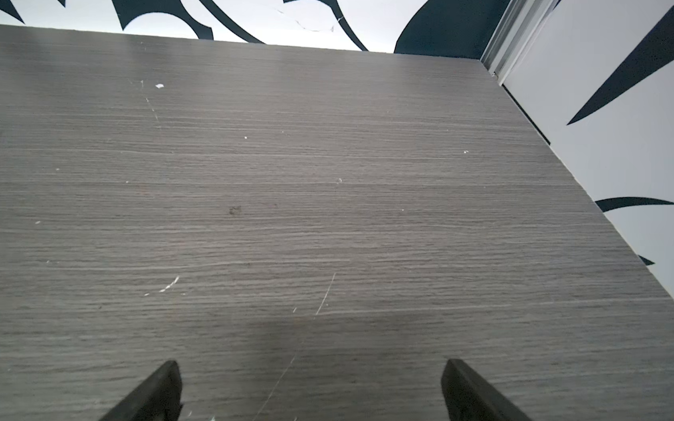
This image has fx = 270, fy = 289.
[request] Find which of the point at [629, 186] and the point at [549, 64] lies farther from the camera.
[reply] the point at [549, 64]
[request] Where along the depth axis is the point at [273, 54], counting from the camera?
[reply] 34 cm
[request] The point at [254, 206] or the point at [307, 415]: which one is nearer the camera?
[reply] the point at [307, 415]
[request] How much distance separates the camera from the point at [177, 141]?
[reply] 22 cm
